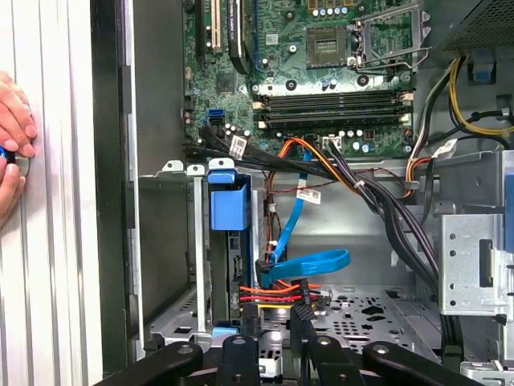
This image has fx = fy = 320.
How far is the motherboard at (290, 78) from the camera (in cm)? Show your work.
Physical span: about 24.6 cm
Edges: (185, 78), (414, 78)
Span in pixels = 414 - 185 = 229 px
Depth = focal length * physical span / span in pixels = 320 * 24.6 / 229 = 34.4 cm
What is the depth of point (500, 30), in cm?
25.8
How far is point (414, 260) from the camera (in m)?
0.228
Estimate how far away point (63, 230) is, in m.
0.411
